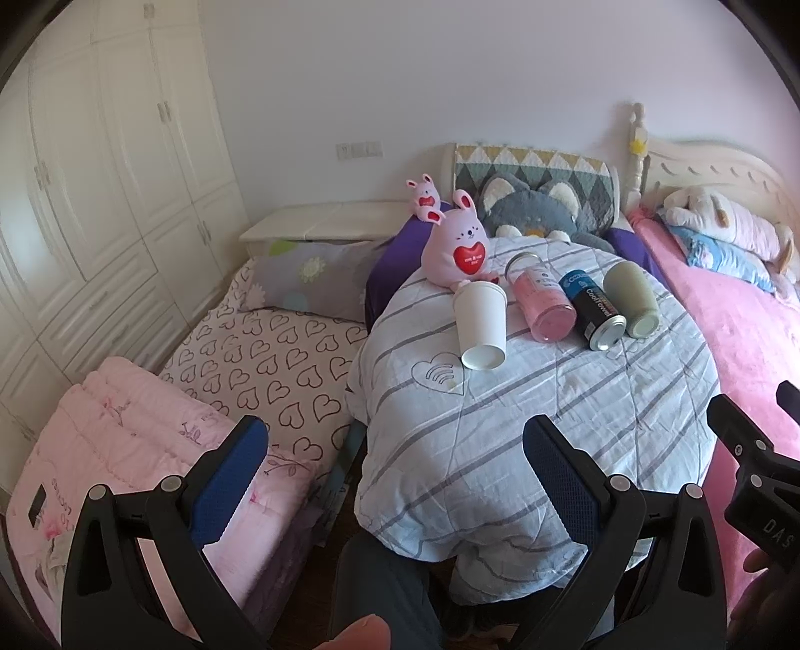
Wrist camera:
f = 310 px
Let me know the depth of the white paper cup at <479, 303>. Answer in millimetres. Estimated at 355mm.
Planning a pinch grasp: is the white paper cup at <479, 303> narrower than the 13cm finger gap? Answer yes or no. Yes
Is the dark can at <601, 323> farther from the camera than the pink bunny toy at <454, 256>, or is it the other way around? That's the pink bunny toy.
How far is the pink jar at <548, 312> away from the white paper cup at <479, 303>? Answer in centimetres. About 8.9cm, straight-line.
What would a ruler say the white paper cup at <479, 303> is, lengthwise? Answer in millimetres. It comes to about 108mm.
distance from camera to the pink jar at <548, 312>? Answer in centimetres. It's roughly 34.2cm from the lens.
